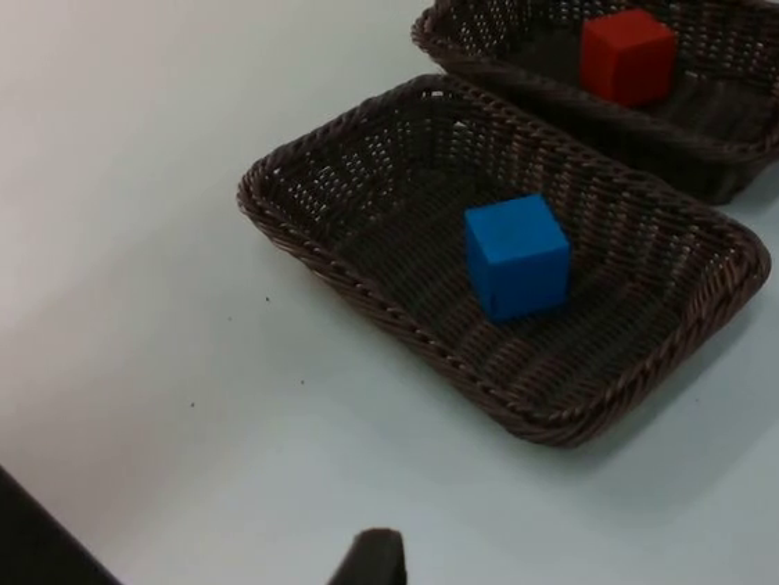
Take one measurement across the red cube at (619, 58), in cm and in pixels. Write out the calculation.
True span ≈ 6.9 cm
Edge pixels: (580, 58), (674, 58)
Apparent span = 674 - 580 = 94 px
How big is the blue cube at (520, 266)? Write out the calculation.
True span ≈ 6.9 cm
Edge pixels: (506, 201), (530, 313)
Apparent span = √((530 - 506)² + (313 - 201)²) = 115 px
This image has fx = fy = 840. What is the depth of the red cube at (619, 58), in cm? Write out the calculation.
Depth = focal length × true span / apparent span = 840 × 6.9 / 94 = 61.7 cm
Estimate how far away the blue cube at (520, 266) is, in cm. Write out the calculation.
Depth = focal length × true span / apparent span = 840 × 6.9 / 115 = 50.4 cm
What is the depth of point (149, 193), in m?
0.63
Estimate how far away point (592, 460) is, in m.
0.46
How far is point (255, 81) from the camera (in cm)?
73.0
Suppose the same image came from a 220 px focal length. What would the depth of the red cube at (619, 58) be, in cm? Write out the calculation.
Depth = focal length × true span / apparent span = 220 × 6.9 / 94 = 16.1 cm
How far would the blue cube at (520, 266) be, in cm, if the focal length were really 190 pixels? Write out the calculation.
Depth = focal length × true span / apparent span = 190 × 6.9 / 115 = 11.4 cm
